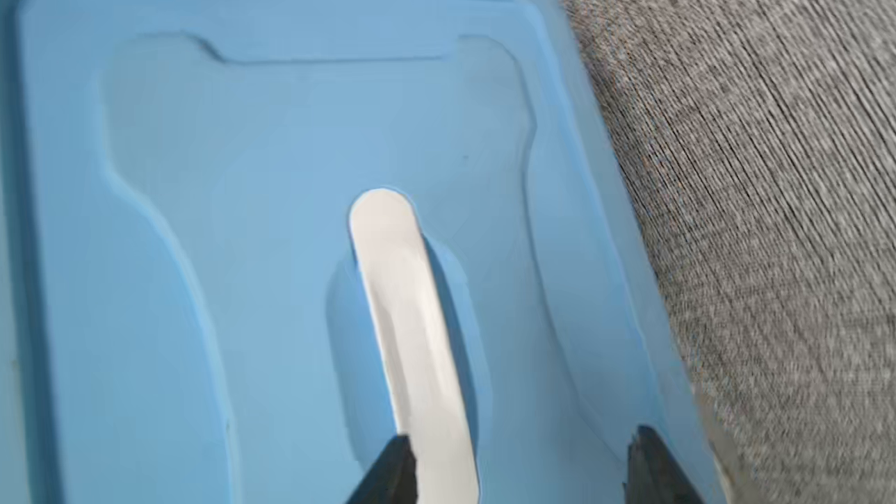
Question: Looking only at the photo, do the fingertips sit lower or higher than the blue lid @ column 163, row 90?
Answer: Lower

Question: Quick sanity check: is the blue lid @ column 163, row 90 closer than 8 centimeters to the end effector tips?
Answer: No

